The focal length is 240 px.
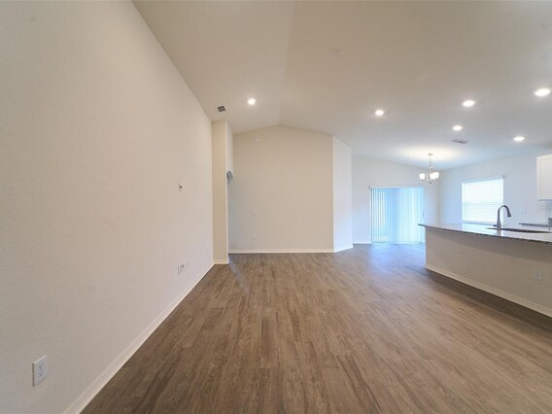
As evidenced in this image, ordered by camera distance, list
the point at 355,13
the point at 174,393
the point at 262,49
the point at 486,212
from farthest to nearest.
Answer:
1. the point at 486,212
2. the point at 262,49
3. the point at 355,13
4. the point at 174,393

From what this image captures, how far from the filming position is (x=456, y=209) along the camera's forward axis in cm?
815

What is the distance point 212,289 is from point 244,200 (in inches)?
131

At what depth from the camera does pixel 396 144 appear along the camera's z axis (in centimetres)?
661

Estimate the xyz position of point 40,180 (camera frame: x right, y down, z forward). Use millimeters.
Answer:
(-1200, -136, 1181)

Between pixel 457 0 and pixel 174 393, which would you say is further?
pixel 457 0

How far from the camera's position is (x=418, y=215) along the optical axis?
352 inches

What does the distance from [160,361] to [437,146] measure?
7.12 meters

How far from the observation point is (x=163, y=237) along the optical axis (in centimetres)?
271

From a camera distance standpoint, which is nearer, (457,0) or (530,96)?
(457,0)

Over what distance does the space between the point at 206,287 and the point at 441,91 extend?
15.2ft

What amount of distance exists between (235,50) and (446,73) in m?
2.75

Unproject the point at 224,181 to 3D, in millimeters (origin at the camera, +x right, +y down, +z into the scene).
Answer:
(-1125, -559, 5258)

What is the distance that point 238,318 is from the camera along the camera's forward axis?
2.71 meters

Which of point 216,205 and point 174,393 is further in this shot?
point 216,205

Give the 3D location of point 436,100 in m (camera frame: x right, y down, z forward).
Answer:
(2.54, -1.69, 4.02)

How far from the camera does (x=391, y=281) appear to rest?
13.6ft

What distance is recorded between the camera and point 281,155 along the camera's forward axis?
6.75 meters

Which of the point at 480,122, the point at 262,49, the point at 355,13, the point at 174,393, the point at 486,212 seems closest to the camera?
the point at 174,393

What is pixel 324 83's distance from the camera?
4001 mm

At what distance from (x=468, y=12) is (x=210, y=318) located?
398 centimetres

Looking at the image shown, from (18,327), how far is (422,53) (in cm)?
423

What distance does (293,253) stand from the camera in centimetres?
666
